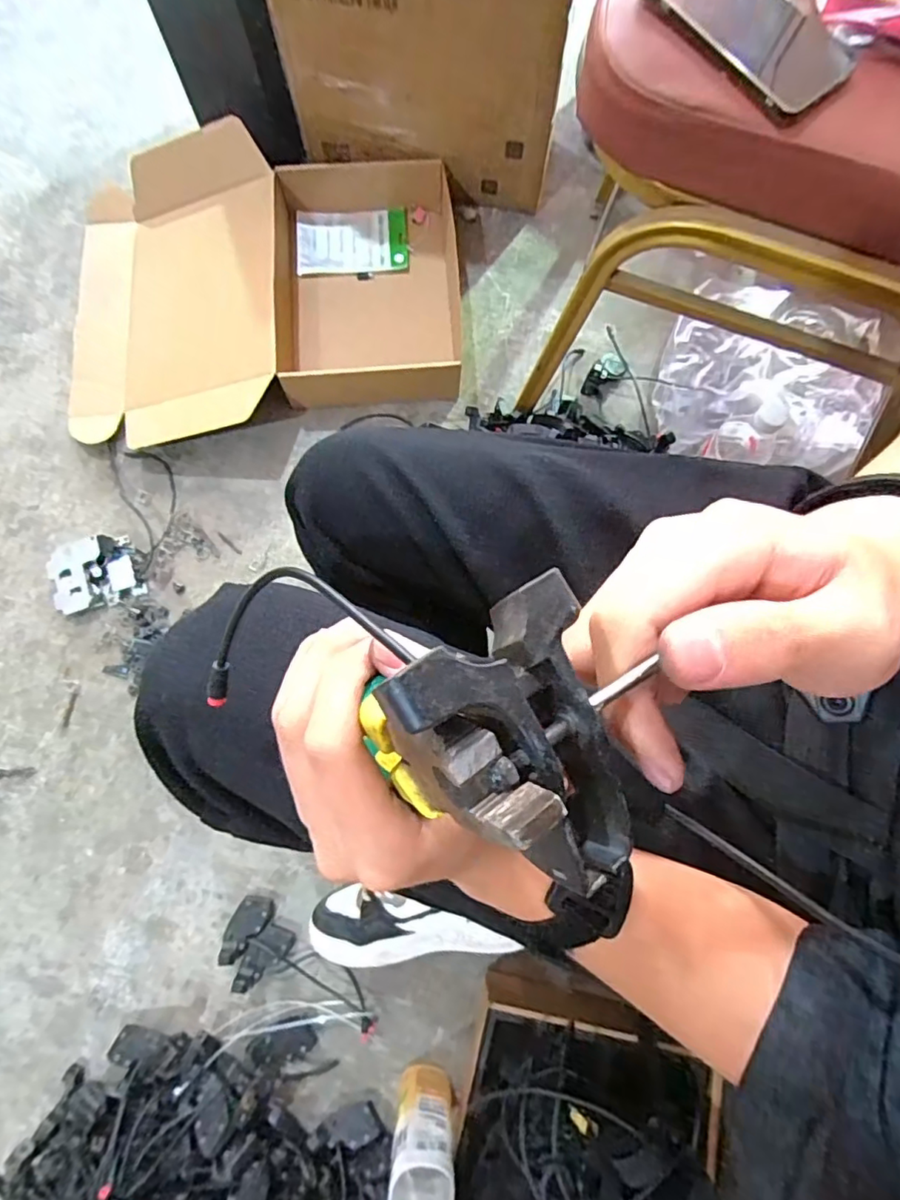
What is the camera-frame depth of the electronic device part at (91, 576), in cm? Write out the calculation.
Edge pixels: (50, 585), (143, 559)
Physical size parallel to the image plane ≈ 13.3 cm
Size in pixels = √((143 - 50)² + (585 - 559)²) = 97 px
Focal length ≈ 570 px
Depth = focal length × physical size / size in pixels = 570 × 13.3 / 97 = 78.2 cm
